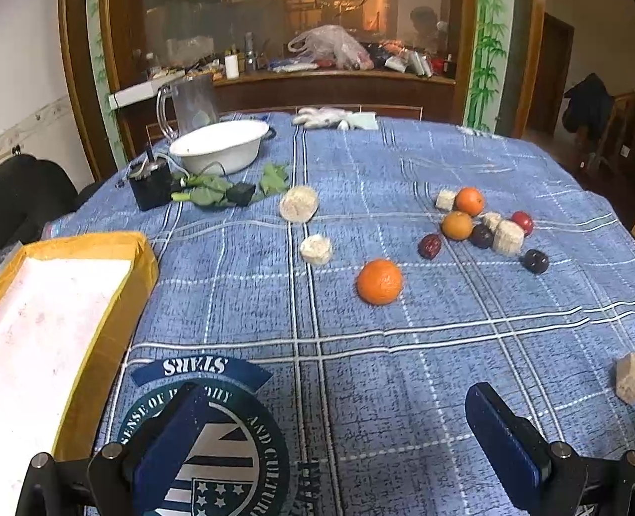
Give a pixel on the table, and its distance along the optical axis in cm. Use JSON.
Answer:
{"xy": [440, 357], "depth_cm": 19.5}

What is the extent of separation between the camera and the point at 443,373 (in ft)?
0.606

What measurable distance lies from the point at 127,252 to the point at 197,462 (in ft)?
0.694

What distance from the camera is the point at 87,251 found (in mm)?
270

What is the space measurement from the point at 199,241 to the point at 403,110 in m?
0.835

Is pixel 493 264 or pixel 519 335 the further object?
pixel 493 264

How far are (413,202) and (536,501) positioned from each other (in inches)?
13.35

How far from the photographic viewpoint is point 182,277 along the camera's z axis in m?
0.265

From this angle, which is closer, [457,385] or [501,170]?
[457,385]

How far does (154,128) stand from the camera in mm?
961

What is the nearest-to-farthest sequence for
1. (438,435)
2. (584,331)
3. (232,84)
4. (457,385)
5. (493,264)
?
1. (438,435)
2. (457,385)
3. (584,331)
4. (493,264)
5. (232,84)

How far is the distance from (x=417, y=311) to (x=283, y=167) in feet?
0.964

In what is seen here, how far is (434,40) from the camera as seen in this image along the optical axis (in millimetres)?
828

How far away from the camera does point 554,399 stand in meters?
0.155

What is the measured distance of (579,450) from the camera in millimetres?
120

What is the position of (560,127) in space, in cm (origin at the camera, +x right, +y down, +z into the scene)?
(355.5, -212.6, 324.2)

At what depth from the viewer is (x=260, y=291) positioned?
0.816 ft

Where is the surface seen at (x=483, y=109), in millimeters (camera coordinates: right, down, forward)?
(623, -599, 969)

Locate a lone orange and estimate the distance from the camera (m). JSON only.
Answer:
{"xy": [379, 282], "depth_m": 0.222}
